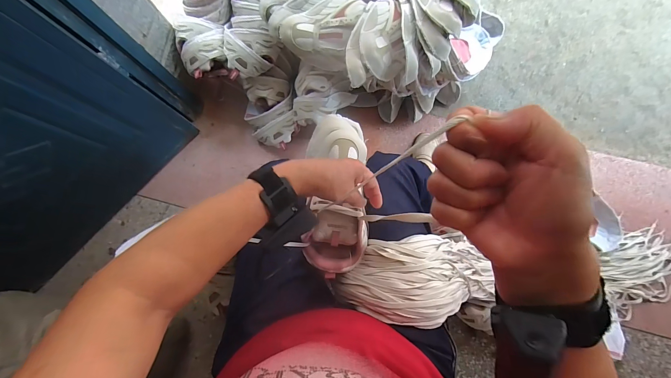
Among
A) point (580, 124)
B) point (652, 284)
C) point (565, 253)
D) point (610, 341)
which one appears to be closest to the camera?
point (565, 253)

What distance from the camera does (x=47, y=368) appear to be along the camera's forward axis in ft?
0.579

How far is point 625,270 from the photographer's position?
0.872 meters

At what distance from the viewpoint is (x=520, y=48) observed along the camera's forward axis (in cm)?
113.1

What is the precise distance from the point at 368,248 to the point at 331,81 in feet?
1.833

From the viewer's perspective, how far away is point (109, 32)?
65.6 centimetres

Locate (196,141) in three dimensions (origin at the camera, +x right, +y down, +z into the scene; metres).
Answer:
(-0.475, -0.163, 1.001)

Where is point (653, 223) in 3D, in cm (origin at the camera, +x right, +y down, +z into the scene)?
(101.0, 10.8, 92.8)

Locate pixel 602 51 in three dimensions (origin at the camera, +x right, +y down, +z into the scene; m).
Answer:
(1.073, -0.552, 1.177)

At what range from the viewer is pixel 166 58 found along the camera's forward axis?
0.870 m

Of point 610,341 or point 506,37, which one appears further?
point 506,37

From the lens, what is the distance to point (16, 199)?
26.52 inches

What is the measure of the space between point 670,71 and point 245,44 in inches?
65.46

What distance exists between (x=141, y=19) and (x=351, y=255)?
824 mm

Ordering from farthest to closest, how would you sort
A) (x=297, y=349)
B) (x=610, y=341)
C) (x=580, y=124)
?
1. (x=580, y=124)
2. (x=610, y=341)
3. (x=297, y=349)

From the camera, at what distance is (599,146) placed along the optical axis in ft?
3.361

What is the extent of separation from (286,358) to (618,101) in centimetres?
145.7

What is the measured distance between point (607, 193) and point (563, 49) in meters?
0.594

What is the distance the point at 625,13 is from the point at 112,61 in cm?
193.8

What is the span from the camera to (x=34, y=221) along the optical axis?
72.6 cm

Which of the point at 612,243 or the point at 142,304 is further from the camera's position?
the point at 612,243

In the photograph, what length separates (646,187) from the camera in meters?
0.958

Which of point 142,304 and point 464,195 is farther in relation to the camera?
point 142,304
